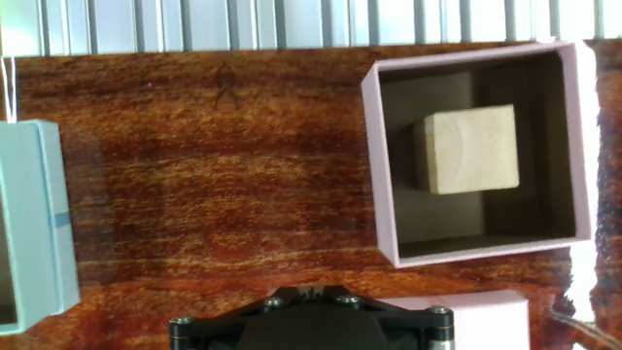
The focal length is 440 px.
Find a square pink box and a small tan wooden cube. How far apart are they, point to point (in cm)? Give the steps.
Square pink box: at (378, 166), depth ≈ 34.4 cm
Small tan wooden cube: at (470, 149), depth ≈ 32.5 cm
Difference in the image plane ≈ 6.6 cm
Depth difference = 34.4 − 32.5 = 1.9 cm
Distance = √(difference in the image plane² + depth difference²) = √(6.6² + 1.9²) = 6.9 cm
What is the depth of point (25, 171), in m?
0.32
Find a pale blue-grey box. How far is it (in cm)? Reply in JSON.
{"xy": [40, 224], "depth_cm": 33.3}
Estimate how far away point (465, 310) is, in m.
0.36
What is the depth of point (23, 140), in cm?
32.5
